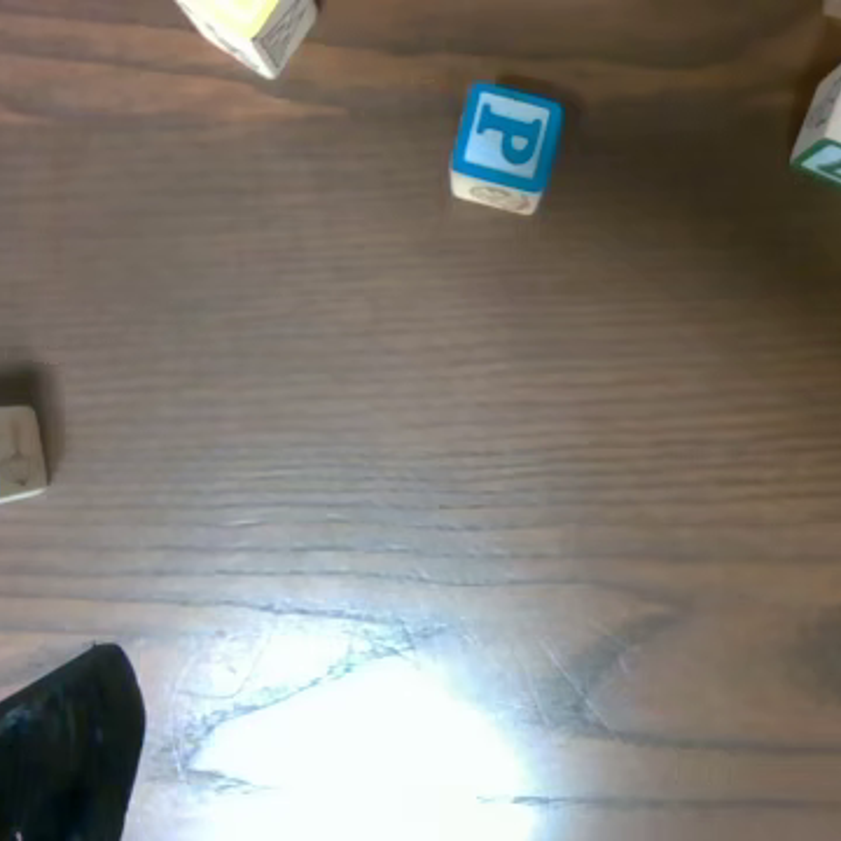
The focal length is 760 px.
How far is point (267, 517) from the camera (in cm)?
26.6
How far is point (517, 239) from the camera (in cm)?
26.8
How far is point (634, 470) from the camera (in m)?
0.273
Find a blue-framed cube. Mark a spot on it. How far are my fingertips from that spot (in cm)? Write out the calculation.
Where the fingertips would meet: pixel (505, 695), depth ~ 9.5 cm
Blue-framed cube: pixel (510, 117), depth ~ 23.6 cm
Ahead = object depth - fingertip depth = 23.6 - 9.5 = 14.1 cm
Right of the fingertips ~ 0.1 cm
Down from the fingertips ~ -12.8 cm
Straight-line distance = sqrt(ahead**2 + right**2 + down**2) = sqrt(14.1**2 + 0.1**2 + (-12.8)**2) = 19.0 cm
